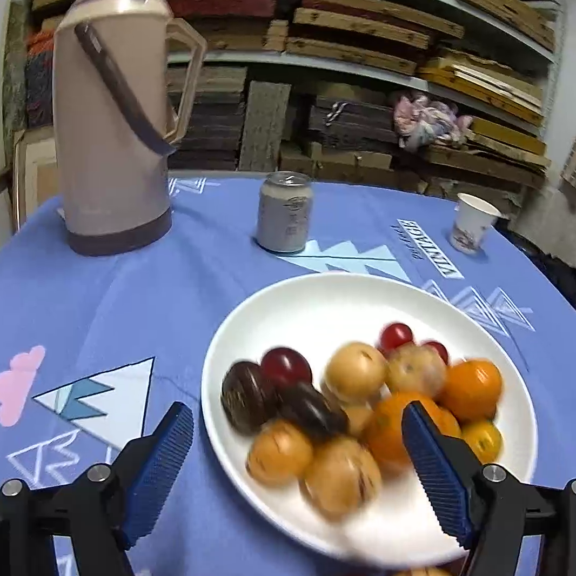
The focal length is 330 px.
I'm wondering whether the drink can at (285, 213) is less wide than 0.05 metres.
No

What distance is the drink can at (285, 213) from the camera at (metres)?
About 0.37 metres

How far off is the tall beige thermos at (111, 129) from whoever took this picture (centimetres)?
About 28 centimetres

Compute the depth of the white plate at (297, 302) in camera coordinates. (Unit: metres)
About 0.30 metres

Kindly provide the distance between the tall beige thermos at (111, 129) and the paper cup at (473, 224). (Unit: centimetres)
About 52 centimetres

